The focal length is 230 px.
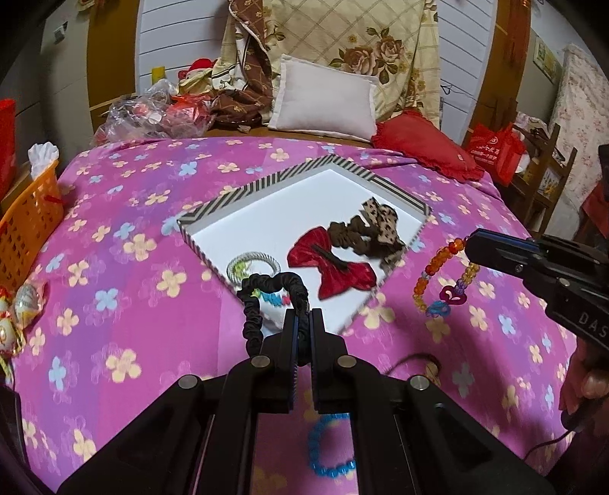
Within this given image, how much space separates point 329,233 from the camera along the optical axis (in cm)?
30.3

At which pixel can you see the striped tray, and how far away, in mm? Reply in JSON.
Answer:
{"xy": [267, 186], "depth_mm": 349}

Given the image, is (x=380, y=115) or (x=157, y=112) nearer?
(x=157, y=112)

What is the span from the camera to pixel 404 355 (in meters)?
0.213

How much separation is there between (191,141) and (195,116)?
0.193 metres

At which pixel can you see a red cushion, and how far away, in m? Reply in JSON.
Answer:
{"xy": [423, 148], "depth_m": 0.632}

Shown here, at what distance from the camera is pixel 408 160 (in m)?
0.594

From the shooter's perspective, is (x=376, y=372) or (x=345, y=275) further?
(x=345, y=275)

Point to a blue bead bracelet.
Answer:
[329,446]

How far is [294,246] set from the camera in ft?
0.938

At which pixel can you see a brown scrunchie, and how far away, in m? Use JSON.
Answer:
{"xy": [350, 232], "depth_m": 0.307}

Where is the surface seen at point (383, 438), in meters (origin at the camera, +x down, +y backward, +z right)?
(0.047, -0.044, 0.020)

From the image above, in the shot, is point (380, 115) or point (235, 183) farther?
point (380, 115)

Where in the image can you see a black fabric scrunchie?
[263, 297]

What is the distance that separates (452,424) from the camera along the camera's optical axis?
0.149 feet

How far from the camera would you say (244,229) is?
1.003 ft

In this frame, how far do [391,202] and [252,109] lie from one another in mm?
584

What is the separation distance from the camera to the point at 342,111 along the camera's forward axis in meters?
0.728

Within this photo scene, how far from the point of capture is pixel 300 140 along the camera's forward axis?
564 millimetres

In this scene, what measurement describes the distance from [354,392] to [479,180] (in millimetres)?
846

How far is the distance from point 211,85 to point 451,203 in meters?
0.888

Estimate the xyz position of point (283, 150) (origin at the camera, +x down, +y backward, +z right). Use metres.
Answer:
(-0.244, -0.503, -0.050)
